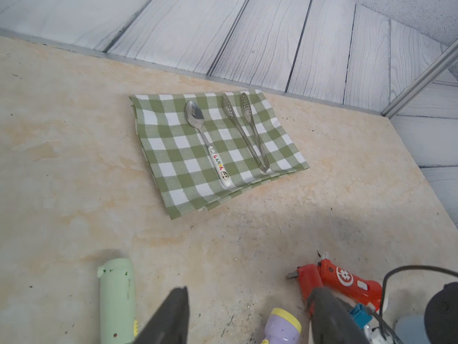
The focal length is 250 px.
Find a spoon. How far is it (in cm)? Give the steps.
Pixel: (193, 112)
Edges: (188, 101), (225, 187)
Apparent size = sqrt((225 - 188)**2 + (187 - 101)**2) = 94 px
True size ~ 17.5 cm
Depth = focal length * true size / apparent size = 250 * 17.5 / 94 = 46.5 cm
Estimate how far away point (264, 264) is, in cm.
40.2
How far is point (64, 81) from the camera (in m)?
0.431
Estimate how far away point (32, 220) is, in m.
0.310
